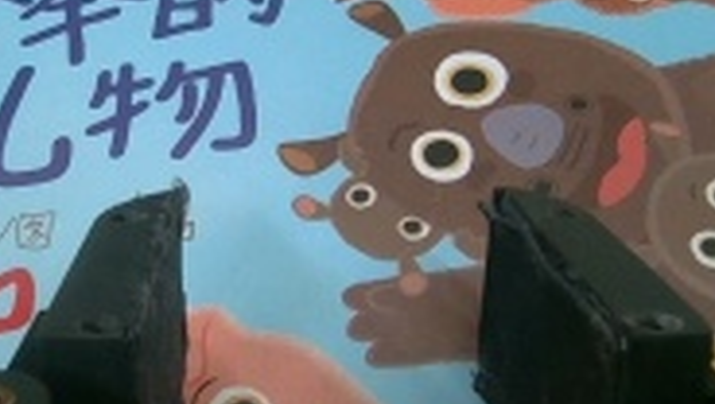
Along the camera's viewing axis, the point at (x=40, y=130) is 13.8 centimetres out.
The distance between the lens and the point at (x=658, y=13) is 14.6 centimetres.
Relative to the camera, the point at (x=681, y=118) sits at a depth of 13.3 centimetres.
